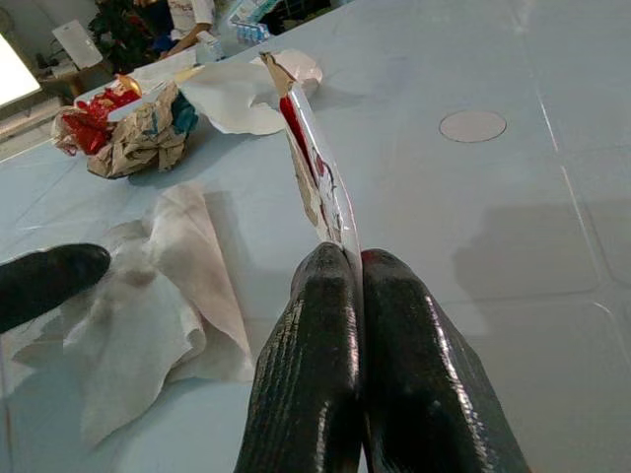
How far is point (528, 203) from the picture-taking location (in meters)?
0.235

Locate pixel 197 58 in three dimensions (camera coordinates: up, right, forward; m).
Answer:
(0.607, -0.401, 1.388)

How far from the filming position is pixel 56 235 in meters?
0.327

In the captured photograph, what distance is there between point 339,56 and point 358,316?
17.92 inches

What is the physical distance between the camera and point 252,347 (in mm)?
200

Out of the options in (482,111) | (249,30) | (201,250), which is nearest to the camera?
(201,250)

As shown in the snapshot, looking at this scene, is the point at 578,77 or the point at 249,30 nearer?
the point at 578,77

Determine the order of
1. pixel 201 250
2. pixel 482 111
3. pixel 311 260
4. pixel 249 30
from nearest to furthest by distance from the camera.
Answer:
pixel 311 260, pixel 201 250, pixel 482 111, pixel 249 30

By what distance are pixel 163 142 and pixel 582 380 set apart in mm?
320

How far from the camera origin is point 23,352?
0.239 meters

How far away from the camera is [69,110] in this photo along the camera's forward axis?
1.292 feet

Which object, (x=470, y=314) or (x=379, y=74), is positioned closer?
(x=470, y=314)

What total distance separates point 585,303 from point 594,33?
1.058ft

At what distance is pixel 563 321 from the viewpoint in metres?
0.177

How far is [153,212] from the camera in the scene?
12.10 inches

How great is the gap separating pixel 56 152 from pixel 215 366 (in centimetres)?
38.1

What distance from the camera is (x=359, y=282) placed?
0.263ft

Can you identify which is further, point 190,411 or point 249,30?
point 249,30

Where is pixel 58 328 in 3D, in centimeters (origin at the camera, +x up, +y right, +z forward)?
(-5.8, -15.5, 24.5)

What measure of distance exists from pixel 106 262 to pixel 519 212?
0.843ft

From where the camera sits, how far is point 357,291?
0.077 m

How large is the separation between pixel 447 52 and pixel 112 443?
1.414 ft

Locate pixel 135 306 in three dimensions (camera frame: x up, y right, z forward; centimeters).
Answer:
(-4.4, -10.7, 24.1)
